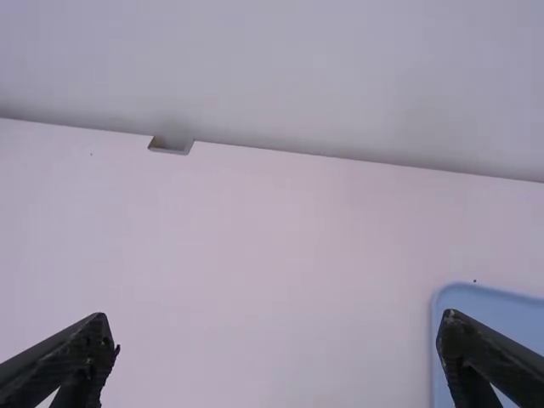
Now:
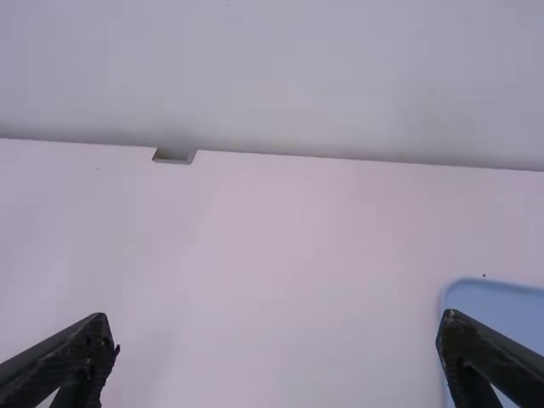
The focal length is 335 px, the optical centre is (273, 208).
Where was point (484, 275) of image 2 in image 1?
[474, 281]
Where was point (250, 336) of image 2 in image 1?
[242, 331]
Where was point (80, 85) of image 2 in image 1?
[77, 67]
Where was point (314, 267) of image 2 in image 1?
[308, 265]
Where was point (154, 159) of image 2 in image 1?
[150, 148]
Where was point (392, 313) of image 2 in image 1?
[384, 314]
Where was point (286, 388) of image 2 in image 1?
[276, 384]
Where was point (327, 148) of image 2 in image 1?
[326, 146]
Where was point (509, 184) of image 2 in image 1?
[503, 192]
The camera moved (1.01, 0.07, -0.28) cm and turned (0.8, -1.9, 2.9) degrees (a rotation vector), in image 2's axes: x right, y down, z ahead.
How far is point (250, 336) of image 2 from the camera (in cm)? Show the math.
Same point in image 1: (242, 331)
Lens distortion: small
With the camera's turn undone = (242, 331) rotated by (-0.8, 1.9, -2.9) degrees = (259, 337)
Shift in x = 259 - 250 = 9 px, too small to triangulate
Estimated depth ≈ 33.9 cm
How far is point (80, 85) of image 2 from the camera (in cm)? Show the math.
Same point in image 1: (77, 67)
Lens distortion: small
With the camera's turn undone = (77, 67) rotated by (-0.8, 1.9, -2.9) degrees = (86, 85)
Shift in x = 86 - 80 = 6 px, too small to triangulate
Estimated depth ≈ 47.9 cm
